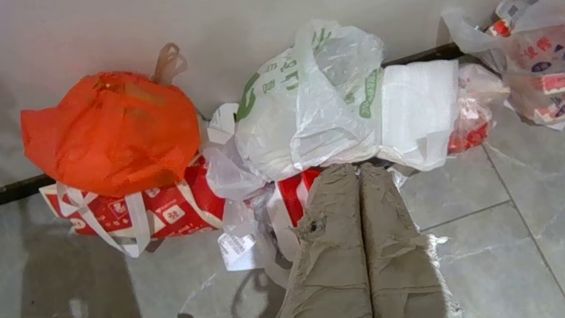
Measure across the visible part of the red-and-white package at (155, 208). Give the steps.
Actual size ≈ 24.7 cm
Edges: (71, 224), (218, 197)
Apparent size = √((218 − 71)² + (224 − 197)²) = 149 px
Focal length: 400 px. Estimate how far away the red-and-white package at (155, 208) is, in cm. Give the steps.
Depth = focal length × actual size ÷ apparent size = 400 × 24.7 ÷ 149 = 66.3 cm
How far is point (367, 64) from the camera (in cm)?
72.5
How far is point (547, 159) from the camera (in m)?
0.84
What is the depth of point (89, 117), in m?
0.58
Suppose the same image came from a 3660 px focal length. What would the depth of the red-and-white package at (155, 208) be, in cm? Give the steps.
Depth = focal length × actual size ÷ apparent size = 3660 × 24.7 ÷ 149 = 606.7 cm
